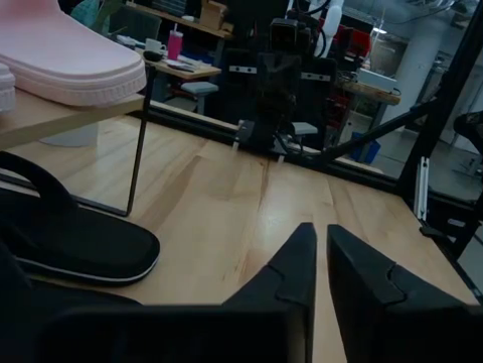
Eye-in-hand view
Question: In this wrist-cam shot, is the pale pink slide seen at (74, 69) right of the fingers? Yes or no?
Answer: No.

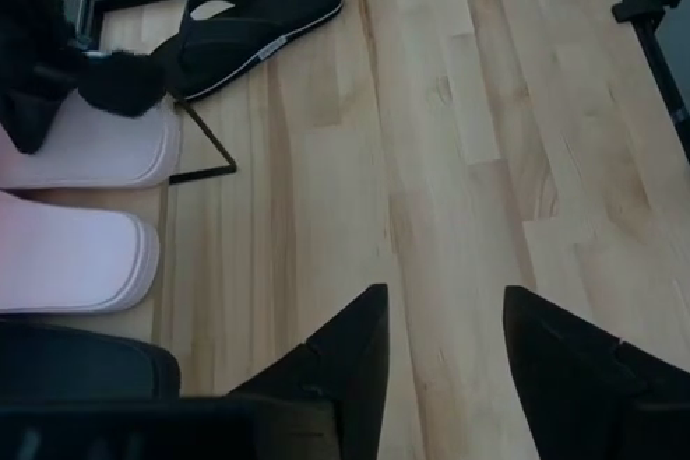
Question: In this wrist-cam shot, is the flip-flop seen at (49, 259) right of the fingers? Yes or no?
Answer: No.

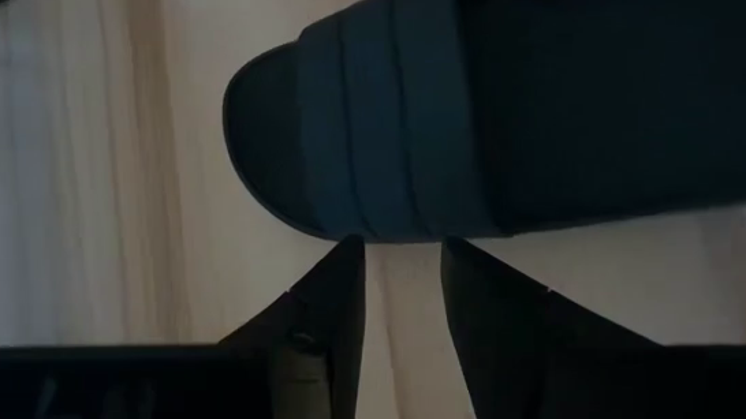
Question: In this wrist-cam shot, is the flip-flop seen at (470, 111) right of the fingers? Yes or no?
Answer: Yes.

